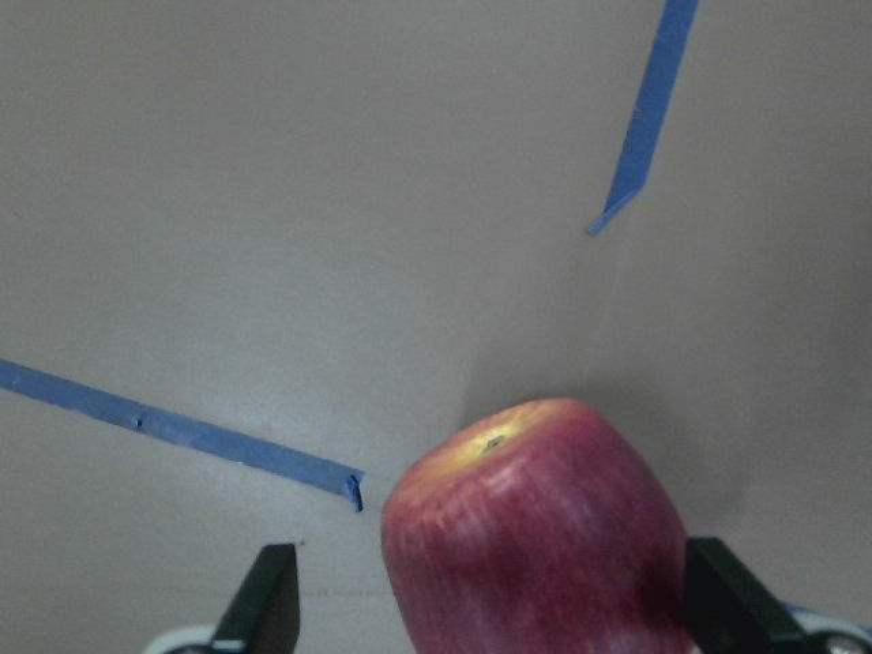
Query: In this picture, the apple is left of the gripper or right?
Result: right
